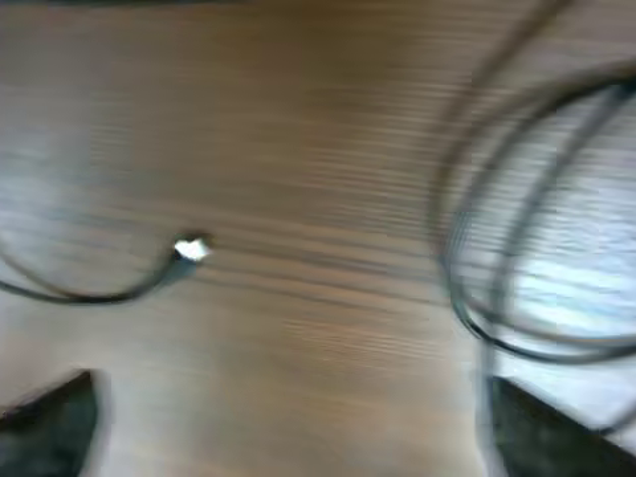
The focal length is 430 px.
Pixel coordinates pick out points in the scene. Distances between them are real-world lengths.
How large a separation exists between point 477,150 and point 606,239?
5.0 centimetres

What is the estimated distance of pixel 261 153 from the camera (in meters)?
0.134

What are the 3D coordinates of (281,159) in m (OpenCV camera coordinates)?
(-0.012, -0.025, 0.135)

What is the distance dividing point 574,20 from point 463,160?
41 millimetres

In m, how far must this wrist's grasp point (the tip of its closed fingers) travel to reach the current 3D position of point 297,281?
0.072

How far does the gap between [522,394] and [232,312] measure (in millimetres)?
124

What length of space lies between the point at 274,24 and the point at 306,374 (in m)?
0.147

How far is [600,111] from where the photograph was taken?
0.369ft

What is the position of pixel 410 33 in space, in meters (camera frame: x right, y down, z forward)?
(0.023, -0.051, 0.108)

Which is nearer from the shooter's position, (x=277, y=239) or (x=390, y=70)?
(x=390, y=70)

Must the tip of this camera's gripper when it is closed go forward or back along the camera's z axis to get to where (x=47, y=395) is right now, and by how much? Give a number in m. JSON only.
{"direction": "back", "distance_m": 0.020}

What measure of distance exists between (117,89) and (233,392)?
15.4 cm

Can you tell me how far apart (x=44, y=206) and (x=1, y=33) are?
6.4 cm

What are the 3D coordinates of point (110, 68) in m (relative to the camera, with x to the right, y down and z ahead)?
(-0.062, -0.051, 0.125)

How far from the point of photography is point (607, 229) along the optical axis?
13.2 cm

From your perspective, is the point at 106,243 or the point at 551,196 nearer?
the point at 551,196

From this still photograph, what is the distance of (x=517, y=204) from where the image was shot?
131 mm

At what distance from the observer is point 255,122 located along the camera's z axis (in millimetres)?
129

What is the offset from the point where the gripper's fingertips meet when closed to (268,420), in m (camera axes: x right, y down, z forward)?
(-0.022, 0.063, 0.133)

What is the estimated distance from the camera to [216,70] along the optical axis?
4.77 inches

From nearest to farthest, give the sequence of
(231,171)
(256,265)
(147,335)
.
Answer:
(231,171)
(256,265)
(147,335)

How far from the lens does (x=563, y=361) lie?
167 millimetres

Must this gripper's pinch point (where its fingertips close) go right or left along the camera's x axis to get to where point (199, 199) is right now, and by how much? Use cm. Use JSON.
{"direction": "left", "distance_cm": 3.7}

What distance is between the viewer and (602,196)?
0.126 meters

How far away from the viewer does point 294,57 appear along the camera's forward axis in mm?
116

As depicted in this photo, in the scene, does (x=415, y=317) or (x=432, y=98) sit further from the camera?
(x=415, y=317)

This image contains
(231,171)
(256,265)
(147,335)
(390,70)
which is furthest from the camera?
(147,335)
